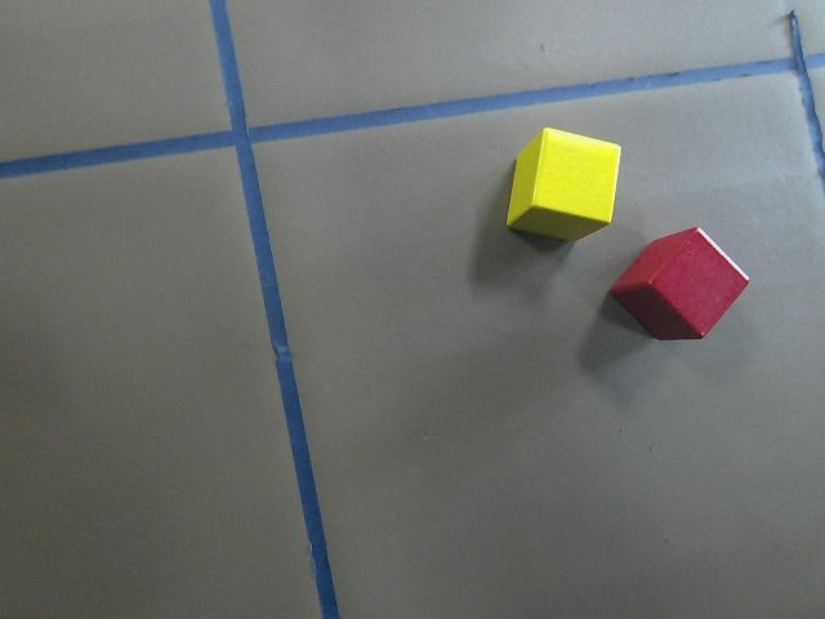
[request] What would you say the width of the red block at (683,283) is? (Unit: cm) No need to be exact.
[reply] The red block at (683,283): about 7 cm.
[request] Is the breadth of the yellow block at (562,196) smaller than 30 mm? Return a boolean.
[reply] False
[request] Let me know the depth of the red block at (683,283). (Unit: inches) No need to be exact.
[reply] 14 in from the camera.
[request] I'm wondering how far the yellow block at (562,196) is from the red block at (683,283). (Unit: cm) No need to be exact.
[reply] About 9 cm.
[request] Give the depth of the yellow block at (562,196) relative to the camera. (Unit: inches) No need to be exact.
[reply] Looks like 14 in.
